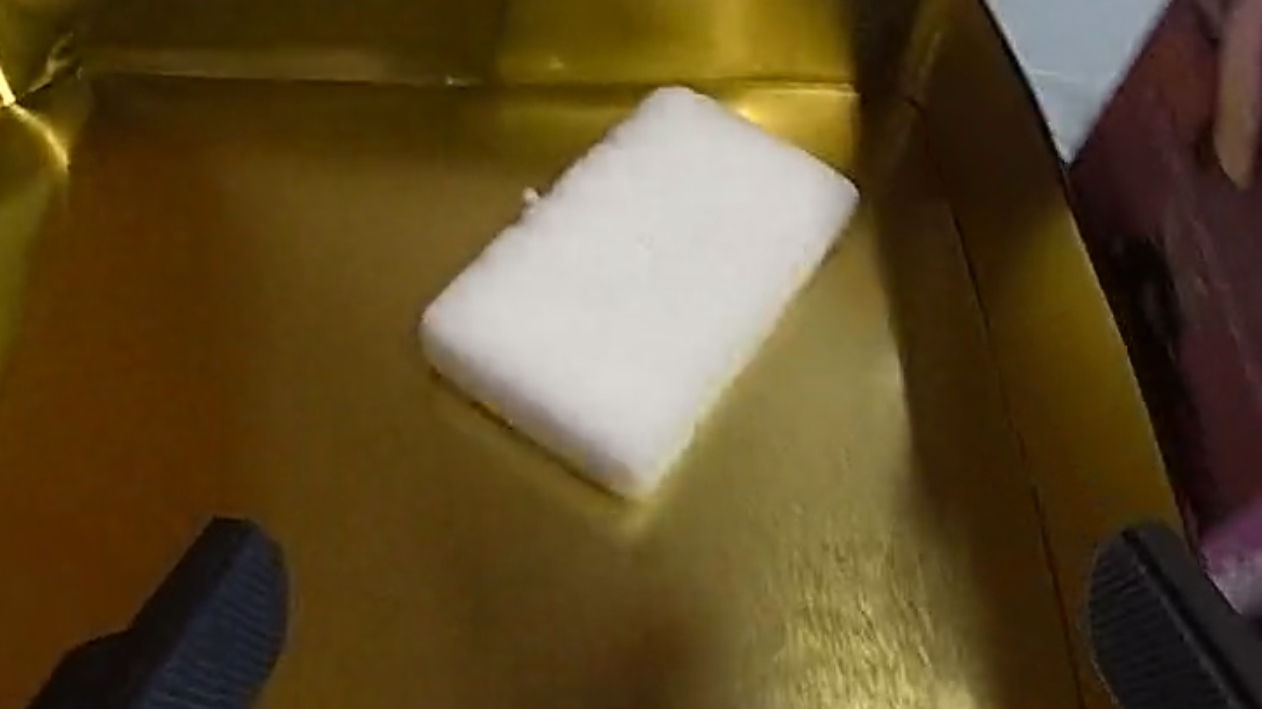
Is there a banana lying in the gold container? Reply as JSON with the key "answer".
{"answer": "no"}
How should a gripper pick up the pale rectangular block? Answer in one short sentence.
Grip it gently by its two long sides so it isn't crushed.
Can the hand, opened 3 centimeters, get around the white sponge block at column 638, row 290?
no
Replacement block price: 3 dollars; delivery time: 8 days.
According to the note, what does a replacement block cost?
3 dollars
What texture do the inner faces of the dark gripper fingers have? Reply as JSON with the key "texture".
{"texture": "ridged"}
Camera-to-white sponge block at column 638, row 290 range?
22.6 centimeters
